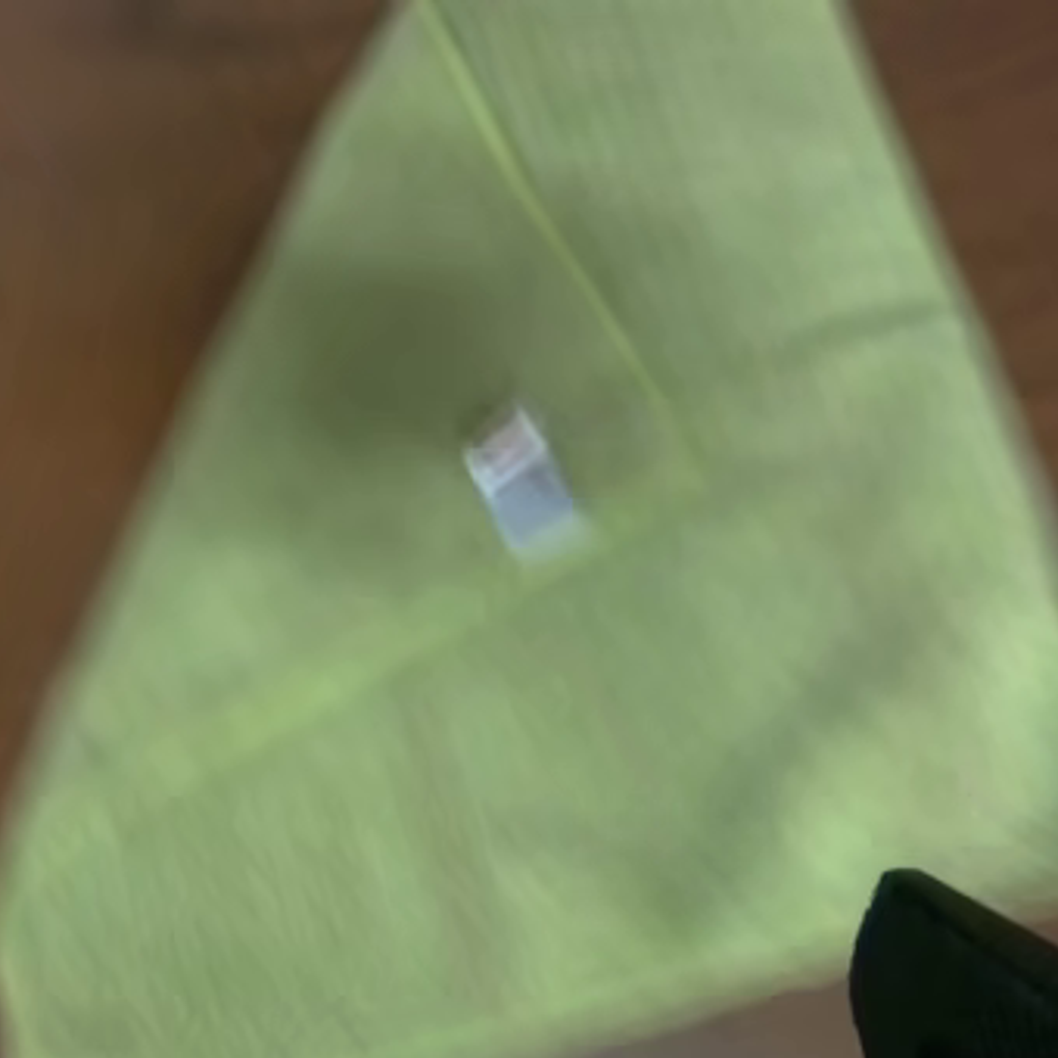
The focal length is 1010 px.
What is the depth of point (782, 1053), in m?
0.249
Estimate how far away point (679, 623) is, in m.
0.269
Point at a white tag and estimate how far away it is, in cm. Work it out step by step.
Pixel: (514, 471)
Edge pixels: (492, 427), (554, 549)
Apparent size = sqrt((554 - 492)^2 + (549 - 427)^2) = 137 px
Physical size: about 3.8 cm
Distance = focal length * physical size / apparent size = 1010 * 3.8 / 137 = 28.0 cm
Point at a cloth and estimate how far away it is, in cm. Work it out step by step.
Pixel: (468, 807)
Edge pixels: (344, 96), (625, 1035)
Apparent size = sqrt((625 - 344)^2 + (1035 - 96)^2) = 980 px
Physical size: about 27.6 cm
Distance = focal length * physical size / apparent size = 1010 * 27.6 / 980 = 28.4 cm
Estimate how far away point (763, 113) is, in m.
0.294
